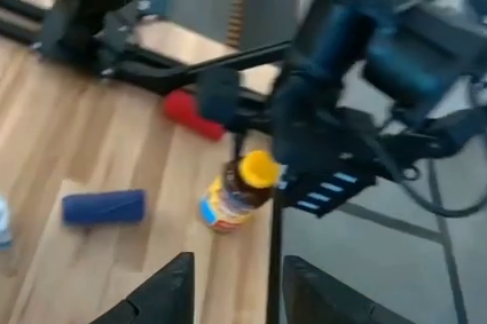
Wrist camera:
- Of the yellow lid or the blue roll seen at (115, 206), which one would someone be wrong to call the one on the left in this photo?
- The yellow lid.
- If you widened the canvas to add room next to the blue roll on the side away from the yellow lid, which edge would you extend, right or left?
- Left.
